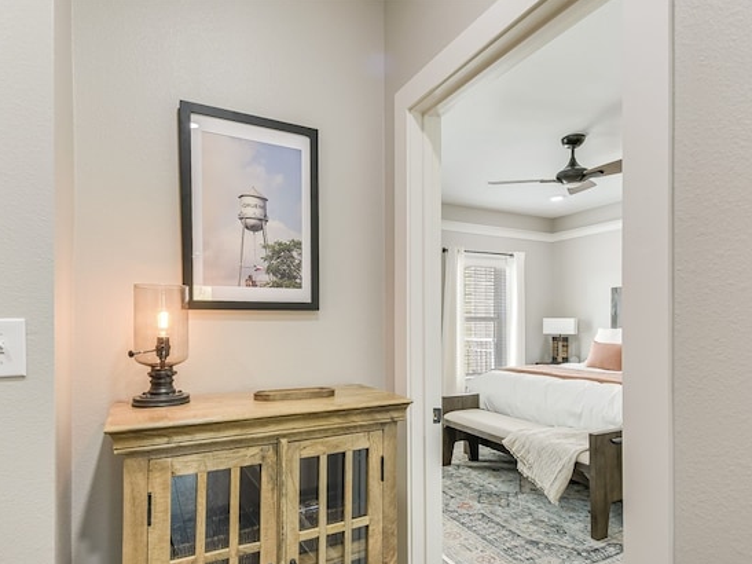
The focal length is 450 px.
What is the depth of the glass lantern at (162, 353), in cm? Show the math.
Edges: (157, 283), (159, 407)
Physical size ≈ 35.1 cm
Size in pixels = sqrt((159 - 157)^2 + (407 - 283)^2) = 124 px
Depth = focal length * physical size / size in pixels = 450 * 35.1 / 124 = 127.4 cm
